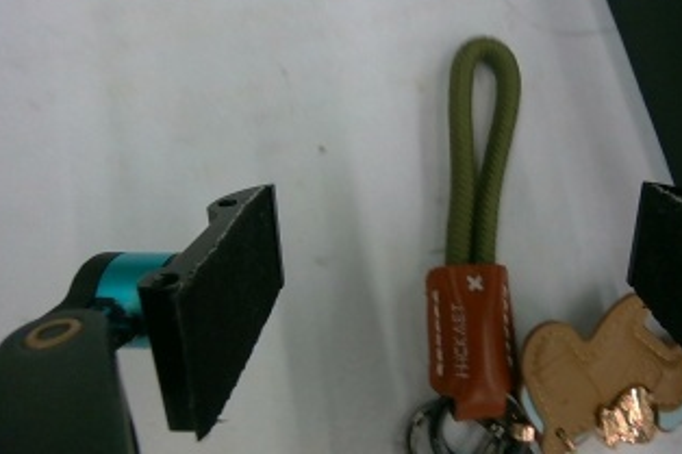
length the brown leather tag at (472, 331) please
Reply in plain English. The longest measurement of the brown leather tag at (472, 331) is around 3.8 centimetres.
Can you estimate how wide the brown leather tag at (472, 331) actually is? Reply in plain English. The real width of the brown leather tag at (472, 331) is roughly 2.1 centimetres.
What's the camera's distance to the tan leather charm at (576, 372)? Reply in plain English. The range from the camera to the tan leather charm at (576, 372) is 12.3 centimetres.
